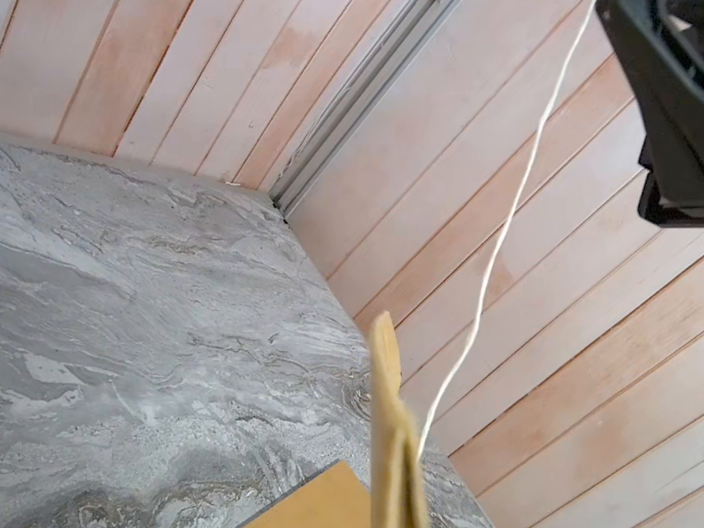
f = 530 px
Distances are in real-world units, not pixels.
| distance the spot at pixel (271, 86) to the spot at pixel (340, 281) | 26.8 cm |
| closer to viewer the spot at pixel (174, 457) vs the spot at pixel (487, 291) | the spot at pixel (174, 457) |
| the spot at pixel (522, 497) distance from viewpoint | 68.5 cm |
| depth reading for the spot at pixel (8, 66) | 49.4 cm |
